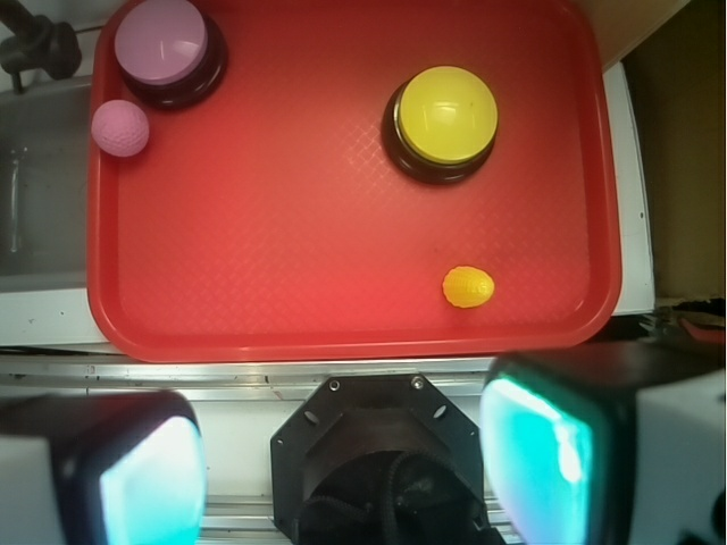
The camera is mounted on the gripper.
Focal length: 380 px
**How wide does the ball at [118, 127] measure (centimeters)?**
roughly 4.1 cm

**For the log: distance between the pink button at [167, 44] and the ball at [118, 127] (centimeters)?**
I get 7.2 cm.

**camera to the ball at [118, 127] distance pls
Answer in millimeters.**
Close to 260 mm.

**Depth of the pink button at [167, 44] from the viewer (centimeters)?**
26.3 cm from the camera.

